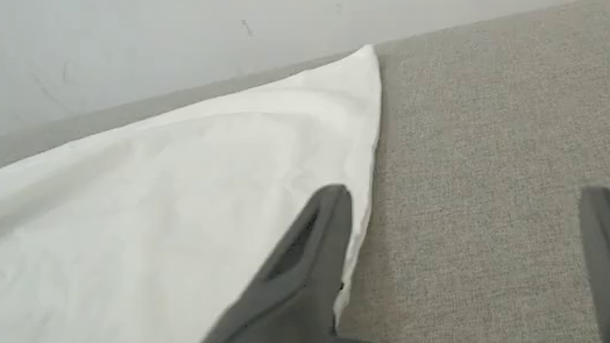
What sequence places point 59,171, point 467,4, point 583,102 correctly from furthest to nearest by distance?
point 467,4 > point 59,171 > point 583,102

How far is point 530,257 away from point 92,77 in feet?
2.101

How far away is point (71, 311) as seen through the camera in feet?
1.034

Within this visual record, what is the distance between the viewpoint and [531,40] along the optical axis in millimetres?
387

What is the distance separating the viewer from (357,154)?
330 mm

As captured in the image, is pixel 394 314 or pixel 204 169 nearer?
pixel 394 314

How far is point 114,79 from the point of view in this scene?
0.752 m

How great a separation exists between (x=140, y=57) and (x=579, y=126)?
1.837 feet

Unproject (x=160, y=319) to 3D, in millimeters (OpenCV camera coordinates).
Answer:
(-62, 65, 287)

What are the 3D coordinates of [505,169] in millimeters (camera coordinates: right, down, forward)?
(99, 0, 278)

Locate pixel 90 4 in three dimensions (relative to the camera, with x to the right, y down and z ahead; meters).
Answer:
(-0.227, -0.184, 0.694)

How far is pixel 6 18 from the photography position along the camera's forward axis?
0.724m

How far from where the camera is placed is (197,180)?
14.66 inches

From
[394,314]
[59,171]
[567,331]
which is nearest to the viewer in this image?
[567,331]

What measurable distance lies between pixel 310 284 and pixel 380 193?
0.213 meters

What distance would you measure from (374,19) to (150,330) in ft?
1.474

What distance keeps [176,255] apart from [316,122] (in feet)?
0.382

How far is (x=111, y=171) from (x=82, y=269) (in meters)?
0.099

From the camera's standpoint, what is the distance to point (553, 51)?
0.363 meters

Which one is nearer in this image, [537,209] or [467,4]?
[537,209]

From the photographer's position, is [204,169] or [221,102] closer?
[204,169]

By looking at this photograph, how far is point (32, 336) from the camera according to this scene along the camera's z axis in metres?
0.312

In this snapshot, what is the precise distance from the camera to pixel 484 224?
0.833ft
